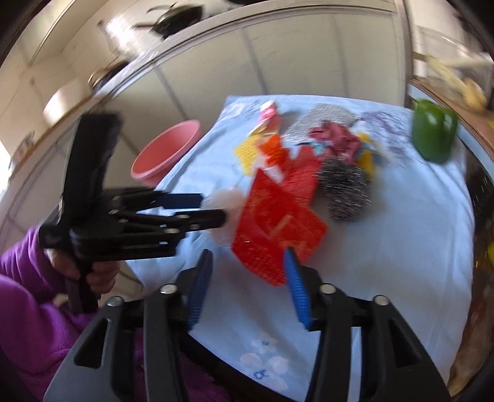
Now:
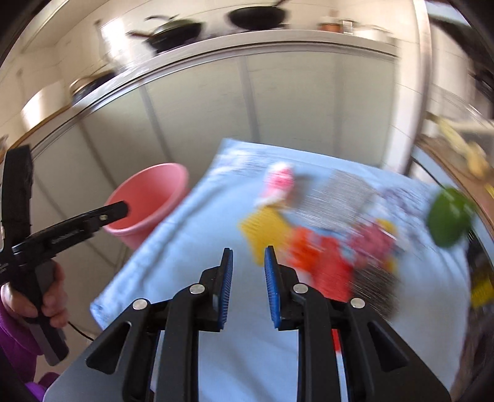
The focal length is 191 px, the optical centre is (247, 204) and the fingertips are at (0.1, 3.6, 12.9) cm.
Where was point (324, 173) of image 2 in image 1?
[308, 108]
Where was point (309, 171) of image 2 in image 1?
[295, 107]
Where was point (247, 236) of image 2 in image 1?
[241, 158]
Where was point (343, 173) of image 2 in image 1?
[325, 105]
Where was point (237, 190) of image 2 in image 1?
[235, 130]
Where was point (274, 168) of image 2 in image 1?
[262, 107]
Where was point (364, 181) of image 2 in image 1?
[344, 108]
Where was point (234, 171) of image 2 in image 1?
[233, 117]
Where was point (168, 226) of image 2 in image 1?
[179, 164]
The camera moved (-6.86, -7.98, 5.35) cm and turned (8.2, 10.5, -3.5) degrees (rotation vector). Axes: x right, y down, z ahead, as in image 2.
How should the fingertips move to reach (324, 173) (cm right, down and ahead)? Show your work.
Same point in image 1: (308, 108)
Lens distortion: too large to triangulate
Estimated depth ≈ 31.6 cm
Right of the camera ≈ 13.5 cm
Down from the camera ≈ -5.4 cm
From the fingertips = (right, down, depth) − fingertips = (13.5, -5.4, 31.6) − (0.1, 3.6, 12.9) = (13.4, -9.0, 18.7) cm
Between the fingers? no
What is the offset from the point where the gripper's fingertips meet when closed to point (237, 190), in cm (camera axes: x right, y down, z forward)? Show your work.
Same point in image 1: (235, 130)
Lens distortion: too large to triangulate
Estimated depth ≈ 33.2 cm
Right of the camera = (x − centre x) × depth ÷ focal length = (237 − 247) × 33.2 ÷ 191 = -1.7 cm
Down from the camera = (y − centre y) × depth ÷ focal length = (190 − 204) × 33.2 ÷ 191 = -2.4 cm
From the fingertips = (right, down, depth) − fingertips = (-1.7, -2.4, 33.2) − (0.1, 3.6, 12.9) = (-1.8, -6.0, 20.3) cm
Between the fingers? no
